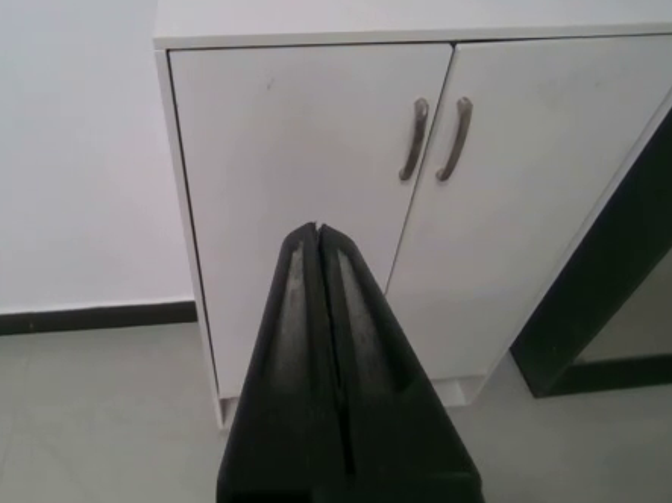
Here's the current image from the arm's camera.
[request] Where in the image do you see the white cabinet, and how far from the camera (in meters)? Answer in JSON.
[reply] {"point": [431, 181], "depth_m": 0.562}
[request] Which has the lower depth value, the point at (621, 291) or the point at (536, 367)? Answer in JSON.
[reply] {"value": "point at (621, 291)"}
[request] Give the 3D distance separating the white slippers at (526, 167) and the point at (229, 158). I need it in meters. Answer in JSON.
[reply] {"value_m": null}
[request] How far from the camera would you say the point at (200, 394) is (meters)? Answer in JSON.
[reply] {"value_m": 1.009}
